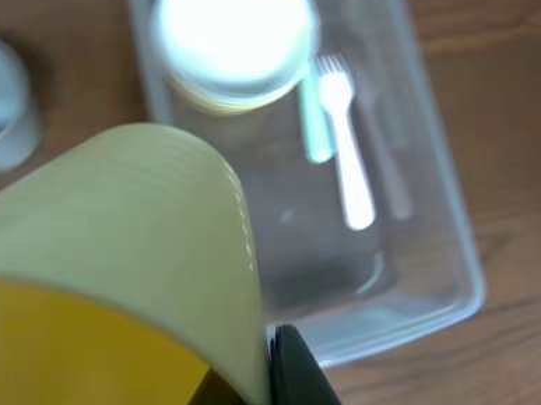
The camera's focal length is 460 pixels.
Tell me which of the spot at (21, 137) and the spot at (211, 56) sits nearer to the lens.
Answer:
The spot at (21, 137)
Tell me the distance from the camera to the spot at (325, 266).
Answer:
38.4 centimetres
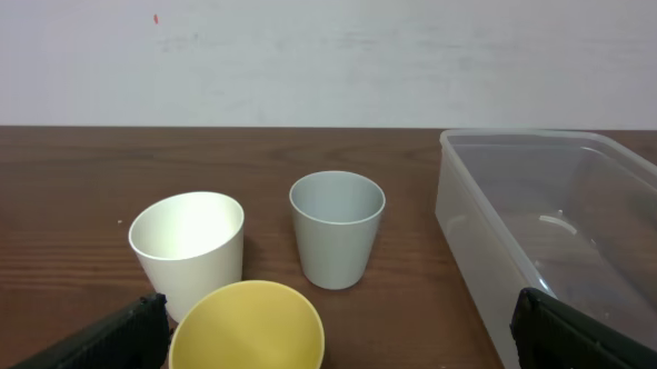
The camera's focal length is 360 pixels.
Tell me which of the spot at (656, 90) and the spot at (322, 177) sits nearer to the lens.
Answer:
The spot at (322, 177)
Tell me the distance from the camera to the spot at (597, 185).
Answer:
37.3 centimetres
